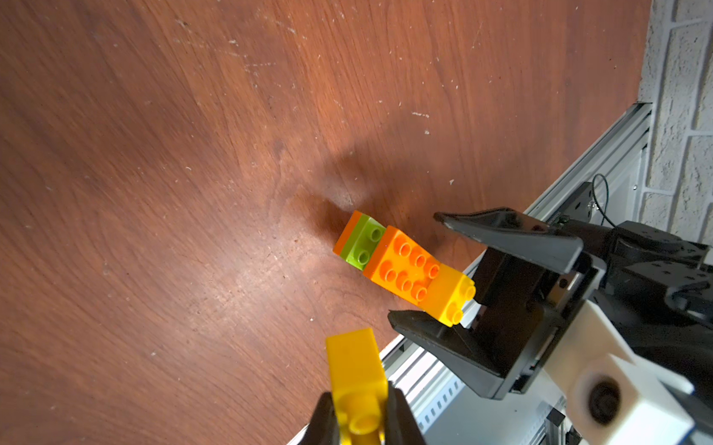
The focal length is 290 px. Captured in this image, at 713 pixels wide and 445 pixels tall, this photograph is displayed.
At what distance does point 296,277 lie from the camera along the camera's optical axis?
0.21 meters

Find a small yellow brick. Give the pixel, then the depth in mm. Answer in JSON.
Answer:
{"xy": [353, 362], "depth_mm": 76}

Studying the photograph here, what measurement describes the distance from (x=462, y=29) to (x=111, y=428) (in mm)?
361

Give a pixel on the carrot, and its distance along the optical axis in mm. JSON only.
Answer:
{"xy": [401, 267], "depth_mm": 175}

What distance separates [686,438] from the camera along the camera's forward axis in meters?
0.10

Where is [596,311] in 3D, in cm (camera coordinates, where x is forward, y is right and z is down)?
(15.0, 13.0, 4.5)

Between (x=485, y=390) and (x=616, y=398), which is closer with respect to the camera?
(x=616, y=398)

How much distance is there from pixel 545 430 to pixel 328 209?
0.77 m

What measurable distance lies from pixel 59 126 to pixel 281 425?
24.0 cm

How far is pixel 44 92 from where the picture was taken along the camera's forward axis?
0.430 ft

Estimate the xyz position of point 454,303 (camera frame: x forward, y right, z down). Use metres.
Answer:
(0.177, 0.062, 0.048)

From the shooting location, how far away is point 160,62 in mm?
148

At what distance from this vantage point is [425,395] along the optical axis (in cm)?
33.2

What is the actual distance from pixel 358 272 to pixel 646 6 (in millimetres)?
523

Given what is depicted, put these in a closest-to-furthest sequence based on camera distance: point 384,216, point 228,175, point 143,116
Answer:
point 143,116 < point 228,175 < point 384,216

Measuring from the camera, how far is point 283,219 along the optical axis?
0.20 m

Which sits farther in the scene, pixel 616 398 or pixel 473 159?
pixel 473 159

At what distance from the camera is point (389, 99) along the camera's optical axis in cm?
21.9

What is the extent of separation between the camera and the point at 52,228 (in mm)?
142
